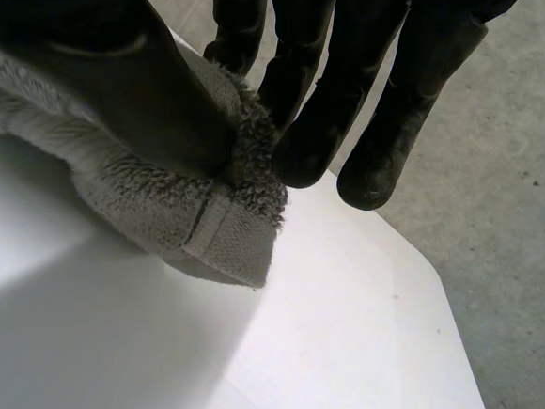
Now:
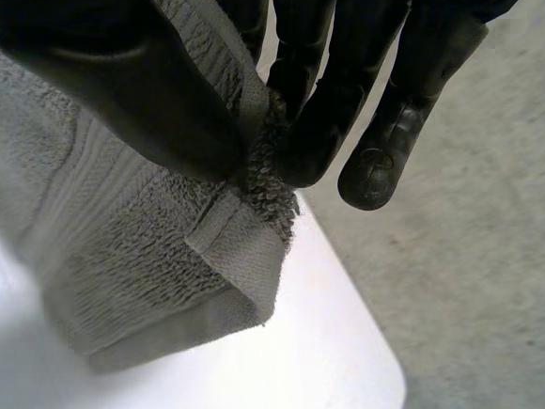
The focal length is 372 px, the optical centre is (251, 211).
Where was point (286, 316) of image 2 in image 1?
[321, 220]
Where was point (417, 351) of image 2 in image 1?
[435, 234]
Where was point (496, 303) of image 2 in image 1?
[495, 157]
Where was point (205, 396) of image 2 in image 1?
[295, 296]
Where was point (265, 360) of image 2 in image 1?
[326, 259]
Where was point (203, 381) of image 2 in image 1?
[286, 283]
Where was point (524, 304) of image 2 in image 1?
[520, 148]
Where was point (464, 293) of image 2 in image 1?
[464, 160]
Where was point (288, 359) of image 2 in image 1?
[343, 257]
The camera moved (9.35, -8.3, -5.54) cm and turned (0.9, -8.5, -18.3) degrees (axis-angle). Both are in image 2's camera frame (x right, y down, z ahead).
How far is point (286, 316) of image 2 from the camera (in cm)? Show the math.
In image 1: (321, 220)
Lens distortion: small
With the camera's turn undone = (321, 220) rotated by (-0.9, 8.5, 18.3) degrees = (372, 258)
Parallax in x = 372 - 286 = 86 px
Pixels from centre = 372 - 251 = 121 px
Depth = (focal length * move right - pixels from centre * move ahead) / parallax = (372 * 9.35 - 121 * (-5.54)) / 86 = (3478.2 - (-670.34)) / 86 = 4148.54 / 86 = 48.2 cm
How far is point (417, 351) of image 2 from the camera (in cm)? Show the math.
In image 1: (435, 234)
Lens distortion: small
With the camera's turn undone = (435, 234) rotated by (-0.9, 8.5, 18.3) degrees = (490, 313)
Parallax in x = 490 - 417 = 73 px
Pixels from centre = 490 - 251 = 239 px
Depth = (focal length * move right - pixels from centre * move ahead) / parallax = (372 * 9.35 - 239 * (-5.54)) / 73 = (3478.2 - (-1324.06)) / 73 = 4802.26 / 73 = 65.8 cm
